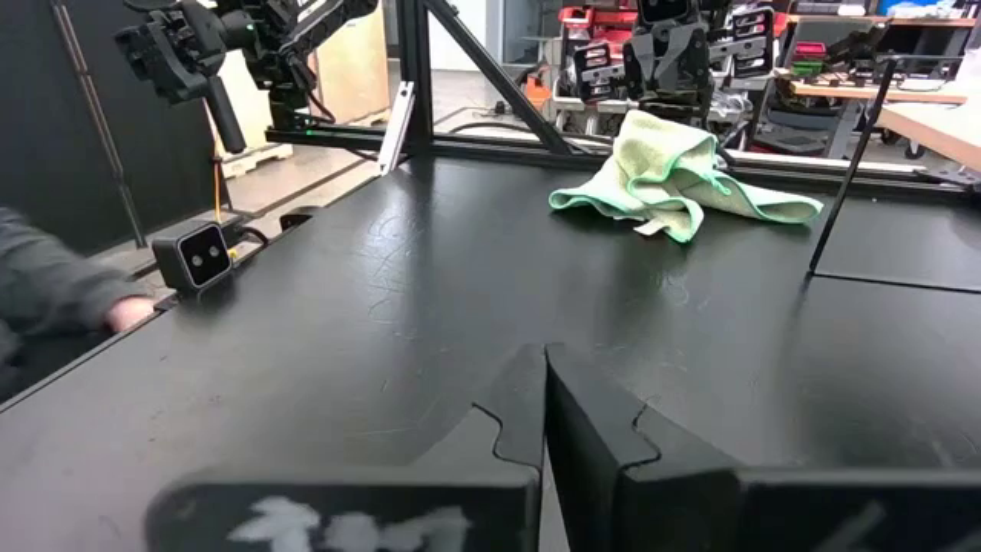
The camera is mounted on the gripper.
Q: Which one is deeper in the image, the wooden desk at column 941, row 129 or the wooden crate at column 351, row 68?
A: wooden crate
